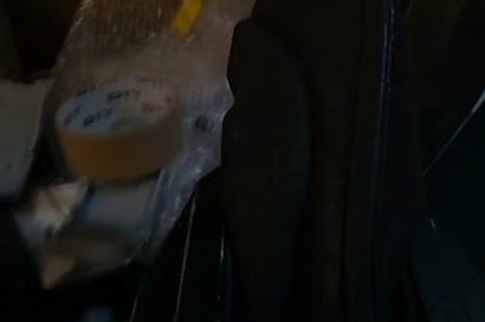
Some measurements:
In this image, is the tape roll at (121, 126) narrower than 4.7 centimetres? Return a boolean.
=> False
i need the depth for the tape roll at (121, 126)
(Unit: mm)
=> 284 millimetres
